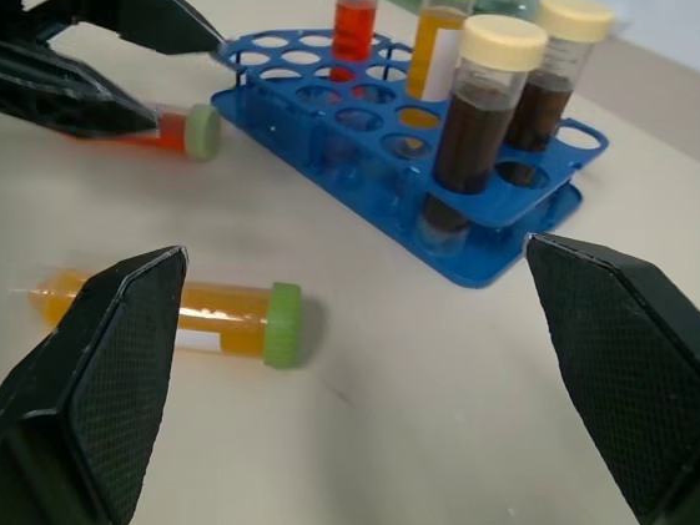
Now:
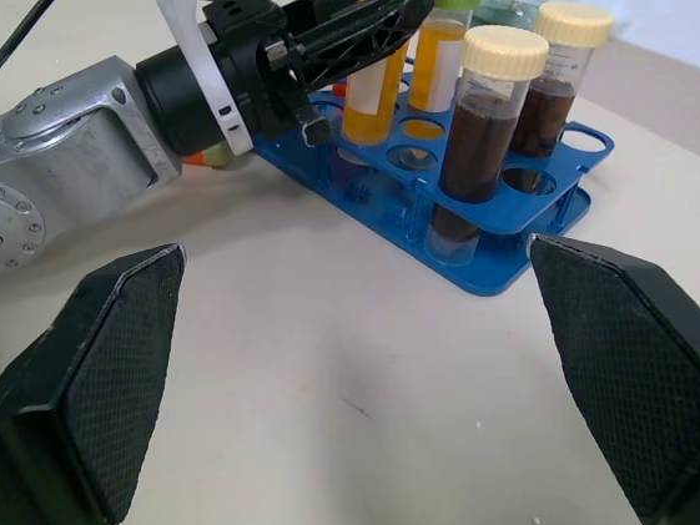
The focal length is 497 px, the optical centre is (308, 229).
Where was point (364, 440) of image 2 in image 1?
[345, 427]
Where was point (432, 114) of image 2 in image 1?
[428, 103]
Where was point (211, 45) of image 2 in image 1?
moved
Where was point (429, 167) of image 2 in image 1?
[423, 157]
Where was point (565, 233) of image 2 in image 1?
[558, 230]
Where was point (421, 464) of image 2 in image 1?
[400, 452]
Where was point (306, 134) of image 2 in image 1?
moved
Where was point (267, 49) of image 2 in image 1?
moved
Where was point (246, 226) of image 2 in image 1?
[236, 209]
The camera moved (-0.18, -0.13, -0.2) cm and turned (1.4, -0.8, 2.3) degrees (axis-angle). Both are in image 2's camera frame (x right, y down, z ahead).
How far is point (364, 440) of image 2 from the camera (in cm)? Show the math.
Match in image 1: (345, 427)
Lens distortion: small
Without the rotation = (345, 427) rotated by (-1.4, 0.8, -2.3) degrees = (361, 440)
Shift in x = 361 - 364 = -3 px, too small to triangulate
Depth ≈ 18.6 cm
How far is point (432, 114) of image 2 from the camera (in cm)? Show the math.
Match in image 1: (428, 103)
Lens distortion: small
Without the rotation = (428, 103) rotated by (-1.4, 0.8, -2.3) degrees = (430, 111)
Shift in y = 111 - 114 = -3 px, too small to triangulate
Depth ≈ 30.9 cm
